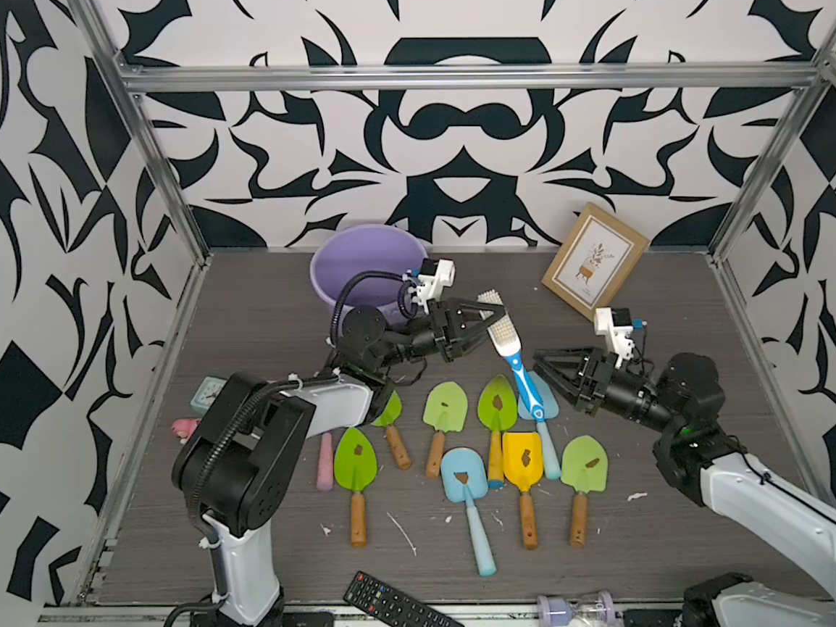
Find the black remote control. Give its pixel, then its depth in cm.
(413, 618), 75.8 cm
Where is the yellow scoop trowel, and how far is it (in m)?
(523, 453), 0.924 m
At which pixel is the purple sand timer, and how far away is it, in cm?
(551, 612), 74.9 cm
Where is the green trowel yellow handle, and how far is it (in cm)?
(497, 401), 98.8 cm
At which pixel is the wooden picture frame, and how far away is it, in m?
(600, 255), 1.083 m
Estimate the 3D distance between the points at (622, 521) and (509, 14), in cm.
82.6
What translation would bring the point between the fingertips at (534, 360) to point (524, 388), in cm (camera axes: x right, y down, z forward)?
-1.5, 3.8, -0.7
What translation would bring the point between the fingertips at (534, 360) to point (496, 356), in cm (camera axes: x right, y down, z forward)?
-5.1, -0.4, 0.6
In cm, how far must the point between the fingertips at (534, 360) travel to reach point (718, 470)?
25.6
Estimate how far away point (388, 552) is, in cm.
84.1
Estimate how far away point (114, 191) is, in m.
0.957
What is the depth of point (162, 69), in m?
0.920
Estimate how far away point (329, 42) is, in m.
0.911
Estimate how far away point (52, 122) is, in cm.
79.8
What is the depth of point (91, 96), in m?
0.882
